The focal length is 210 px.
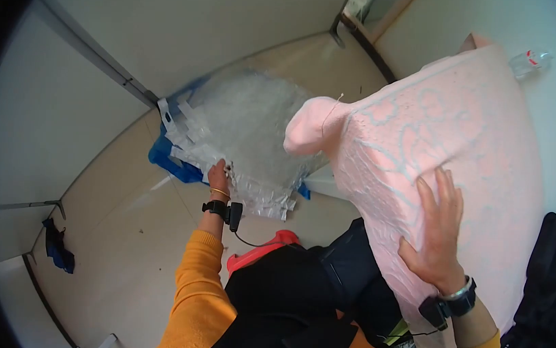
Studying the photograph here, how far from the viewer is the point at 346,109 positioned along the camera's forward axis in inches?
9.07

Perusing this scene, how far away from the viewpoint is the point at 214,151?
1.882 ft

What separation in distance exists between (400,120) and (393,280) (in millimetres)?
339

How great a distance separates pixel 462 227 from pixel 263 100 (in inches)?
31.68

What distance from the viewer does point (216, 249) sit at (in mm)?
406

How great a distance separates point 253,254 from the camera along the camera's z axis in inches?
30.83

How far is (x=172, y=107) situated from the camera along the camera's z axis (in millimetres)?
858

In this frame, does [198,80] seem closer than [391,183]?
No

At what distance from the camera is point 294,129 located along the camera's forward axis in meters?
0.331

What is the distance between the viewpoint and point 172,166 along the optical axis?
2.842 ft

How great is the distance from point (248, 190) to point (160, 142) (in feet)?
1.559

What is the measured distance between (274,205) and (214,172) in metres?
0.402

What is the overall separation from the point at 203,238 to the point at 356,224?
1.340 ft

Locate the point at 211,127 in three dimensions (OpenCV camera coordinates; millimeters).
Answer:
(-288, -201, 852)

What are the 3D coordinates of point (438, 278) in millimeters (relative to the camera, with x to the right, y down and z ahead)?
(210, 138, 189)

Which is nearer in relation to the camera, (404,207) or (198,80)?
(404,207)

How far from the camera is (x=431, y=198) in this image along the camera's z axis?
0.209 metres

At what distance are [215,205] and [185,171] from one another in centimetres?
49.3

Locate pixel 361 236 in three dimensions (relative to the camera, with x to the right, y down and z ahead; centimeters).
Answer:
(22.3, 16.9, 51.3)

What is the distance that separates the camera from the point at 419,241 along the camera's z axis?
0.224m
